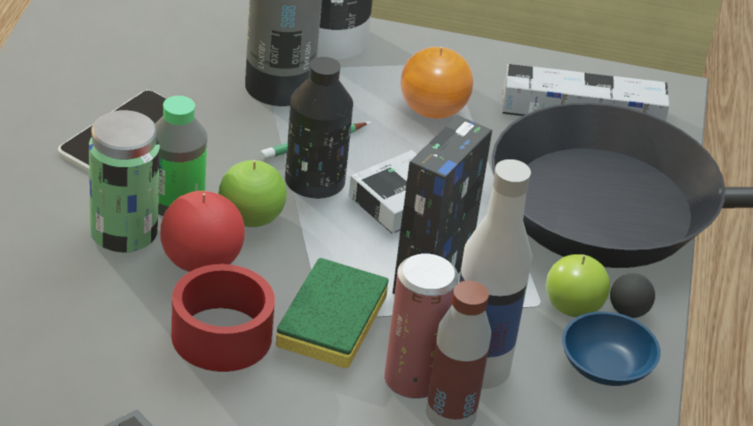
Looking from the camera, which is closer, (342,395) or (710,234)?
(342,395)

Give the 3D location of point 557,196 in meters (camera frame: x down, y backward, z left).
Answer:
(-0.017, -1.902, -0.187)

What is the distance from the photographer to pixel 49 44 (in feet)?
6.67

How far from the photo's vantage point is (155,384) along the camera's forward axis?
5.401 ft

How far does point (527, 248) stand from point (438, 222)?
0.374ft

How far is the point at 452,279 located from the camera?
1.59 m

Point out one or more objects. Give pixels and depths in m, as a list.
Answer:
- bottle (180, 152): 1.773 m
- jar (123, 181): 1.715 m

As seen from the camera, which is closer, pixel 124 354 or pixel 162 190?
pixel 124 354

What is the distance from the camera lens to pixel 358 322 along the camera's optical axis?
1696 mm

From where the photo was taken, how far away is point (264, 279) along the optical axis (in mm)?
1696

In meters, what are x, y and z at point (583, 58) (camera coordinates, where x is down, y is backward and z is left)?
(-0.178, -2.110, -0.238)

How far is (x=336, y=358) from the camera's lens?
5.500ft

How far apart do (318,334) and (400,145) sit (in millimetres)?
335

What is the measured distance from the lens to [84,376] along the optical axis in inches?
64.80

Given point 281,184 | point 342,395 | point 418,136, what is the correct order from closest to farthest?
point 342,395 → point 281,184 → point 418,136

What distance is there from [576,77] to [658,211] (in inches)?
7.86

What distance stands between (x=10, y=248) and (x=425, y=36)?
585mm

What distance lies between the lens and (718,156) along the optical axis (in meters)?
3.25
